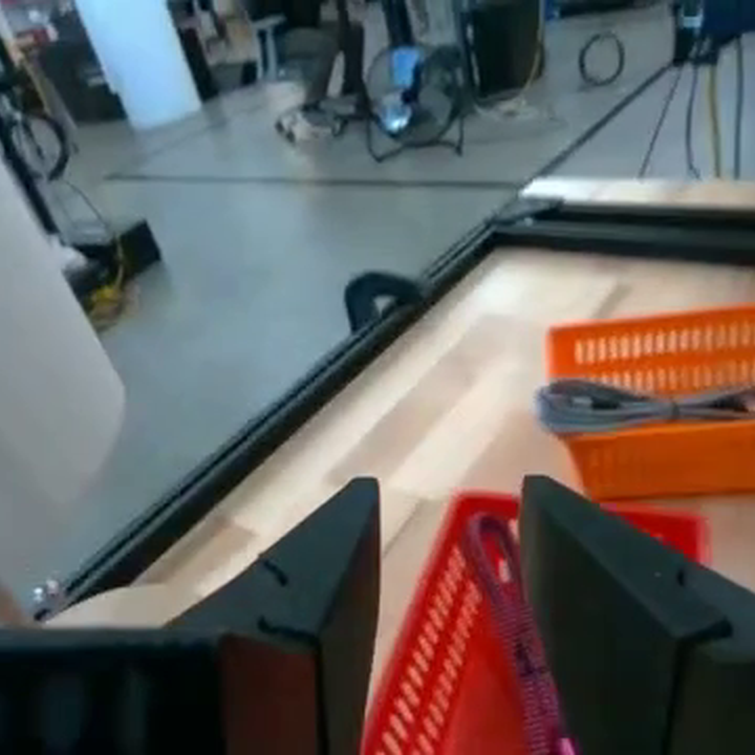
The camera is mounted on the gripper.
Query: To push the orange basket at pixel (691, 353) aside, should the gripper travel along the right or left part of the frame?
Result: right
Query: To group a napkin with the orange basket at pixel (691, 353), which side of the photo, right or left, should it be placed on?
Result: right
